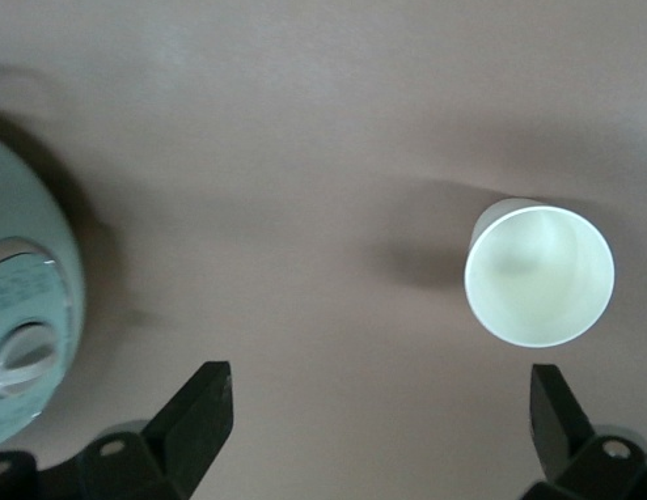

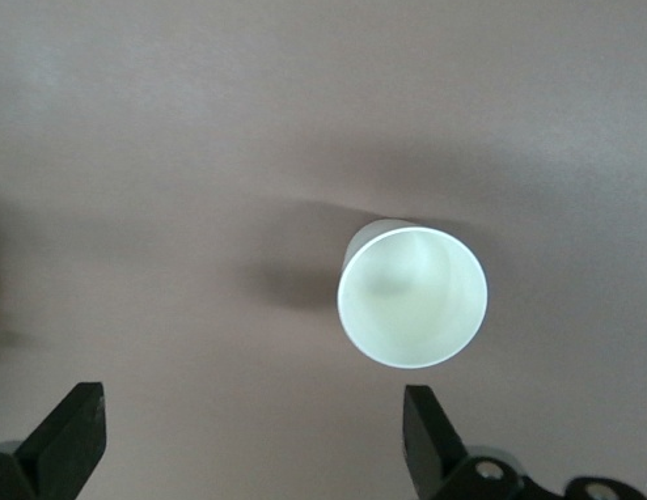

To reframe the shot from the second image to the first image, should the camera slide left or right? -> left
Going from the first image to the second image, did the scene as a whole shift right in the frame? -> no
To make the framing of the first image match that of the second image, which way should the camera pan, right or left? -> right
